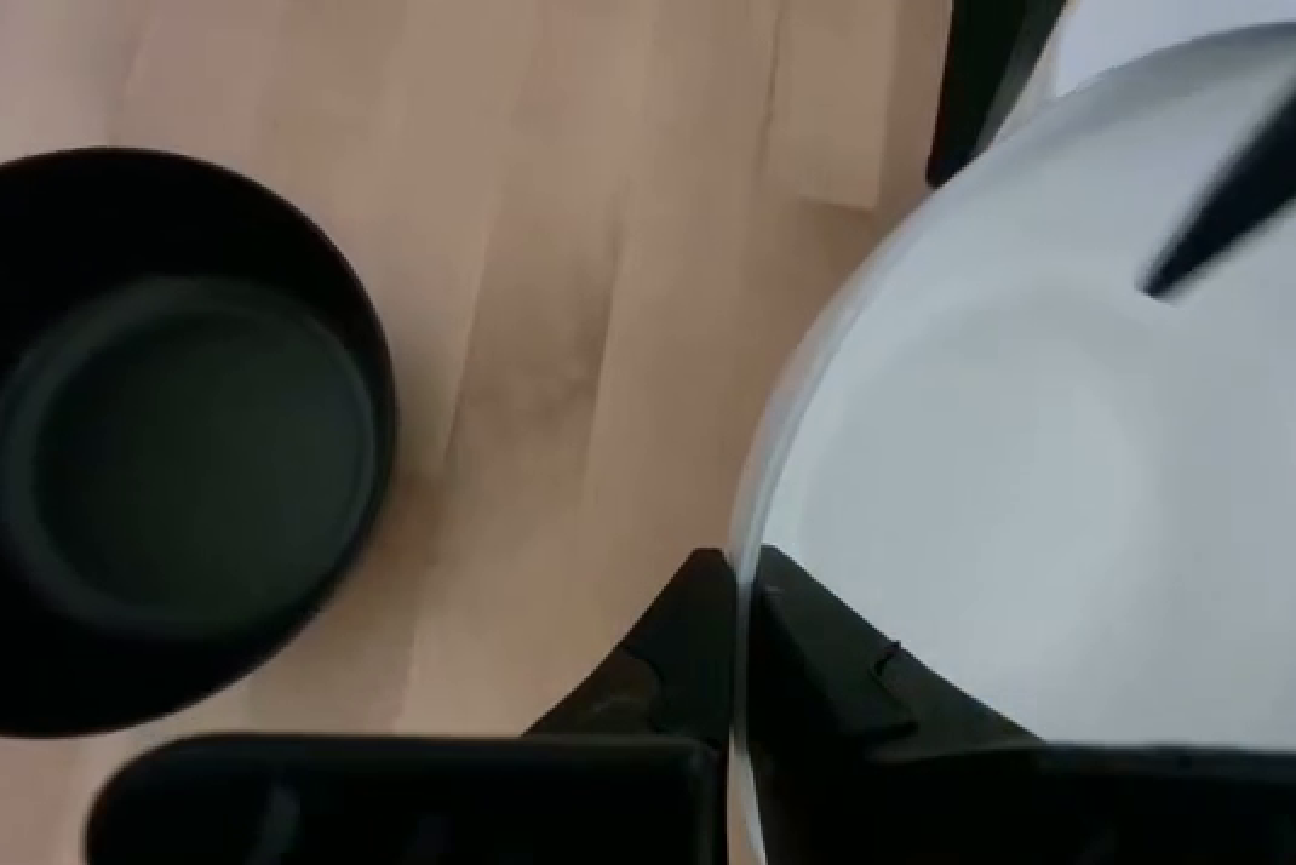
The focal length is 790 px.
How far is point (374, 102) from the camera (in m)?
0.29
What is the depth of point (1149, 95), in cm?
11.5
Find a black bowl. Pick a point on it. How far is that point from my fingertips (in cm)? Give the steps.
Where the fingertips would meet: at (728, 581), depth: about 11.0 cm
Black bowl: at (134, 427), depth: about 25.8 cm
Forward = object depth - fingertip depth = 25.8 - 11.0 = 14.8 cm
Right of the fingertips: about -18.3 cm
Down from the fingertips: about -2.5 cm
Straight-line distance = sqrt(forward^2 + right^2 + down^2) = sqrt(14.8^2 + (-18.3)^2 + (-2.5)^2) = 23.7 cm
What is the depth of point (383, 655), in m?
0.25
